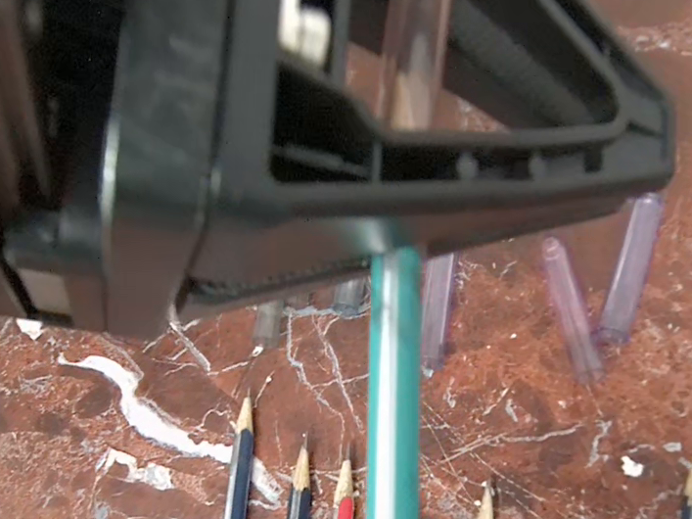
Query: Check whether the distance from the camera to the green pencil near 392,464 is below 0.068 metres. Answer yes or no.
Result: no
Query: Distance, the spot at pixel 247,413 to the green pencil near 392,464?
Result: ~0.157 metres
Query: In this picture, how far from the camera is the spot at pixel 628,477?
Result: ~0.181 metres
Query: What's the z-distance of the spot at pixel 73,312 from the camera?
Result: ~0.099 metres
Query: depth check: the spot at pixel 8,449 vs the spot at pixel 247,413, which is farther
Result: the spot at pixel 8,449
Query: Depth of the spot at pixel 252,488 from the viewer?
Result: ~0.224 metres
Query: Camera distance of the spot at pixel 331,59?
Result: ~0.077 metres
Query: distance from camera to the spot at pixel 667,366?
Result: ~0.193 metres
